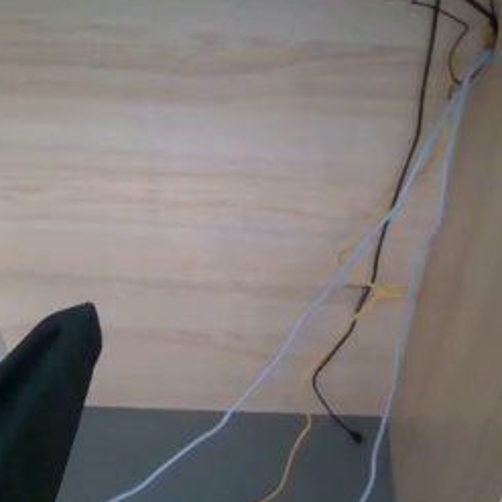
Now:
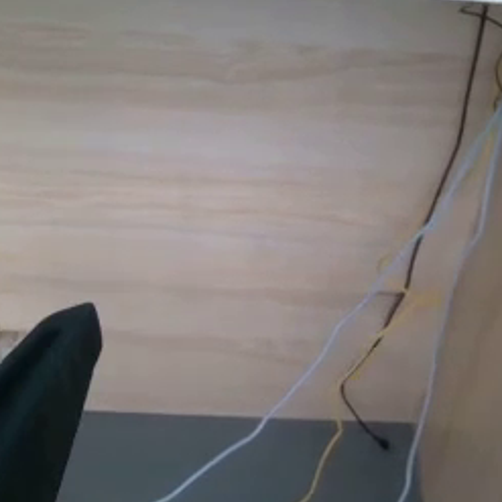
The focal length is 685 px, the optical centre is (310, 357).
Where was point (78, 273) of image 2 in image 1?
[47, 267]
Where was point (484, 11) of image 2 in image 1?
[437, 2]
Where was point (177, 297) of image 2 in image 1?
[146, 291]
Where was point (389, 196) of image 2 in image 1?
[351, 188]
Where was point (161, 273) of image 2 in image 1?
[129, 266]
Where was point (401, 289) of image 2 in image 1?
[367, 282]
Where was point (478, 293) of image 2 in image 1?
[440, 285]
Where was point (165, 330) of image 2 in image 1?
[136, 323]
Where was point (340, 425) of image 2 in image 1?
[309, 419]
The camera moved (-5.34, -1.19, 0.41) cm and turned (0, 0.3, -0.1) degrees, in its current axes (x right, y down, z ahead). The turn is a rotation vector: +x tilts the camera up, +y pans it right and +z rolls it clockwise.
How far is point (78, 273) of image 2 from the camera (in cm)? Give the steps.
Same point in image 1: (47, 267)
Lens distortion: small
With the camera's turn undone = (47, 267) rotated by (0, -0.3, 0.1) degrees = (43, 266)
Disparity in x = 43 − 78 = -35 px
Pixels from centre = 43 − 310 = -267 px
Depth = (focal length × move right − pixels from centre × move ahead) ÷ disparity = (685 × (-5.34) − (-267) × 0.41) ÷ (-35) = (-3657.9 − (-109.47)) ÷ (-35) = -3548.43 ÷ (-35) = 101.4 cm
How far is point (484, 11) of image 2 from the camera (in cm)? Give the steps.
Same point in image 1: (437, 2)
Lens distortion: small
With the camera's turn undone = (437, 2) rotated by (0, -0.3, 0.1) degrees = (434, 3)
Disparity in x = 434 − 484 = -50 px
Pixels from centre = 434 − 310 = 124 px
Depth = (focal length × move right − pixels from centre × move ahead) ÷ disparity = (685 × (-5.34) − 124 × 0.41) ÷ (-50) = (-3657.9 − 50.84) ÷ (-50) = -3708.74 ÷ (-50) = 74.2 cm
